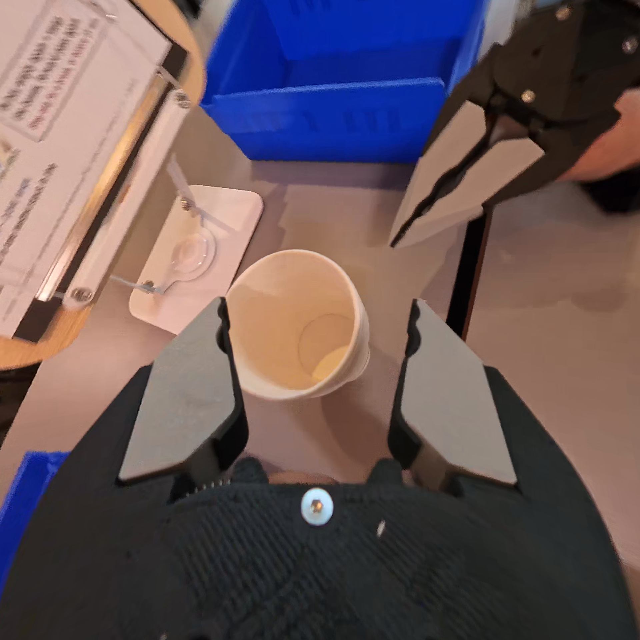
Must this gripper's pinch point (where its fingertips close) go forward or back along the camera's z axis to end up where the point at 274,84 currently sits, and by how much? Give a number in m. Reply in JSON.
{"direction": "forward", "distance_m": 0.262}

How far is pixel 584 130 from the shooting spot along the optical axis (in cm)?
15.2

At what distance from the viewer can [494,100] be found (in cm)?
17.1

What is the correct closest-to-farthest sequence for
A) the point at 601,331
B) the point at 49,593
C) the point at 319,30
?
the point at 49,593 < the point at 601,331 < the point at 319,30

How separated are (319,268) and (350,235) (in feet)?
0.57

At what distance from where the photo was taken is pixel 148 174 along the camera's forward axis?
0.23 meters

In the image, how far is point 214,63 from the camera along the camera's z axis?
32.9 centimetres

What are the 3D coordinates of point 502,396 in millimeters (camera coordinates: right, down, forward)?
(52, 22, 77)

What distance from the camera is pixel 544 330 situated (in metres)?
0.24

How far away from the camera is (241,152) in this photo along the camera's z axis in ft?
1.37

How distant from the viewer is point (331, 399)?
283mm

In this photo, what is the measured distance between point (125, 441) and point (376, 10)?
0.52m

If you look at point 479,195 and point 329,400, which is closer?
point 479,195

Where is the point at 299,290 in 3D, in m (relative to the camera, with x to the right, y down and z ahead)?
(-0.016, -0.022, 0.203)

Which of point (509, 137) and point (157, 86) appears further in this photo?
point (157, 86)

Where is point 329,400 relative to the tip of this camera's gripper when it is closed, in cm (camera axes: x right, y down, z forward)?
(1.0, 10.0, 13.1)

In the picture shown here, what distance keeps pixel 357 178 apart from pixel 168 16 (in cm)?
22.7

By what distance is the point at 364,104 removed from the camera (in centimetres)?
25.9

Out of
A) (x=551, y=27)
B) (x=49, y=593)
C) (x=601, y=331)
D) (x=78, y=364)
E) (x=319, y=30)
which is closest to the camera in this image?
(x=49, y=593)

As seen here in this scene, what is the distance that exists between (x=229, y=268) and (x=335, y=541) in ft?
1.18

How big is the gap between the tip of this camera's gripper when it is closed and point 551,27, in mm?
201

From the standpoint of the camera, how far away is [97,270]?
21.7 cm

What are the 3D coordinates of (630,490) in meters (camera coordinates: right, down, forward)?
(0.230, 0.126, 0.199)

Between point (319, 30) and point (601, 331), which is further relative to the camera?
point (319, 30)

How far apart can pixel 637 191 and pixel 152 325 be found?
54.8cm

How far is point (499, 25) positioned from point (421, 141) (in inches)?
8.38

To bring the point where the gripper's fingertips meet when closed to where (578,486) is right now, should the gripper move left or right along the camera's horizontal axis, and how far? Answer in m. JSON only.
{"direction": "right", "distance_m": 0.055}
